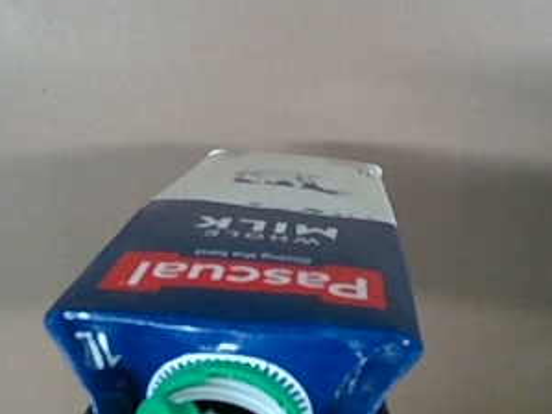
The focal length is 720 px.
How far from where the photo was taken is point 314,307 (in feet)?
0.454

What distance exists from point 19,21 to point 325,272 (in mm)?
290

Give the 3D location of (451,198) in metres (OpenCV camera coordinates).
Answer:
(0.097, -0.005, 0.396)

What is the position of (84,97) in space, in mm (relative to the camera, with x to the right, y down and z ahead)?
(-105, -60, 389)

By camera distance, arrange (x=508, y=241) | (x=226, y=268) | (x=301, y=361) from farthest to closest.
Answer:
1. (x=508, y=241)
2. (x=226, y=268)
3. (x=301, y=361)

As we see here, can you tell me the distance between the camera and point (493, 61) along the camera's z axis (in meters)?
0.376

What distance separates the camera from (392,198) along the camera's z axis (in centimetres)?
39.7

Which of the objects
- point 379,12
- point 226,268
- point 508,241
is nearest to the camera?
point 226,268

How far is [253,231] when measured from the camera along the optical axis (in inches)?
7.27

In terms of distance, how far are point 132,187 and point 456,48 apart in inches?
7.58

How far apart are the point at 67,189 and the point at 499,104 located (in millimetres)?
242

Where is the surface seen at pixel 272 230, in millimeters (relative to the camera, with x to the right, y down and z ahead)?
(-1, 6, 188)

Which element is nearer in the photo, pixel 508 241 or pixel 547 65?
pixel 547 65

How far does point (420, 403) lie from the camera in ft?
1.405

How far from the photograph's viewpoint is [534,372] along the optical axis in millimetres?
420

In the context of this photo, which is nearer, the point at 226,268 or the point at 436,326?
the point at 226,268

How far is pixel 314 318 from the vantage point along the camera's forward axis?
13.2 cm

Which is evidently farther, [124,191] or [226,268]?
[124,191]

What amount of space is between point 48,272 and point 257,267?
0.288 meters

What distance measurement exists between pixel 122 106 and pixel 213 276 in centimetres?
26.0

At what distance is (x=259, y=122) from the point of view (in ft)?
1.277

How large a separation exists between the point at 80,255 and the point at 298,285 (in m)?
0.289

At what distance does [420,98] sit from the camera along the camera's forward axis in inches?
15.06
